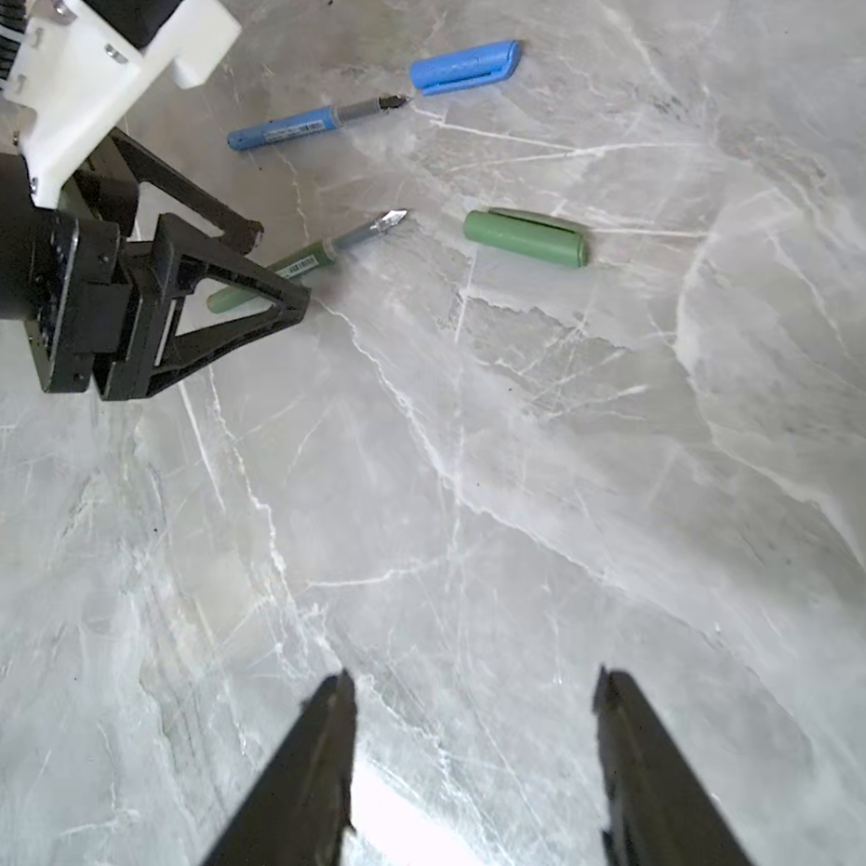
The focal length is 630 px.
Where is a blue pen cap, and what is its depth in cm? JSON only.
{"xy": [484, 64], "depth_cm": 31.1}
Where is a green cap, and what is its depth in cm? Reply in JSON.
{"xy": [514, 231], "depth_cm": 27.2}
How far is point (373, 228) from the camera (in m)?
0.314
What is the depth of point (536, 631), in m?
0.228
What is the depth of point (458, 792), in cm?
22.2
